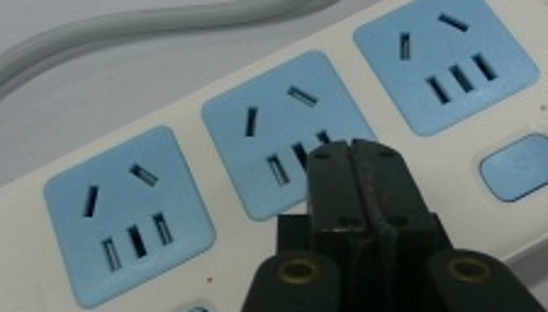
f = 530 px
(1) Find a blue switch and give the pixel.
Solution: 522,164
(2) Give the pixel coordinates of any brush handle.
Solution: not visible
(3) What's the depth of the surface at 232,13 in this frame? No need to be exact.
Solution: 17 centimeters
